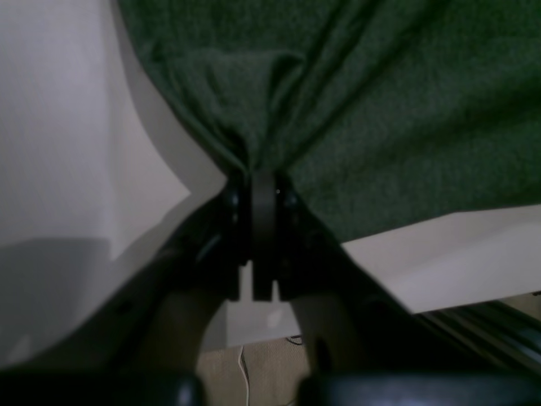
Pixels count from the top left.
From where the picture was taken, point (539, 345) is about 10.8 inches away.
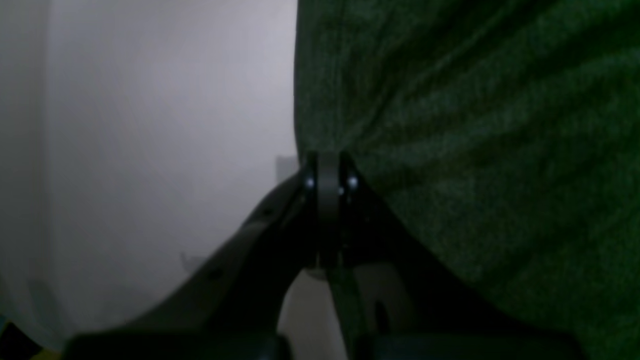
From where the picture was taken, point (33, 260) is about 10.6 inches away.
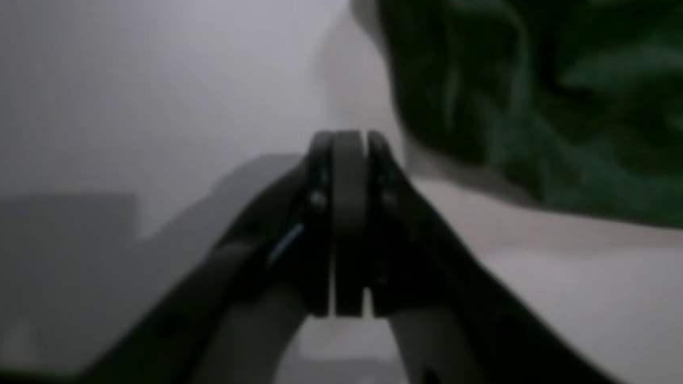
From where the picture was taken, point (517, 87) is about 5.7 inches away.
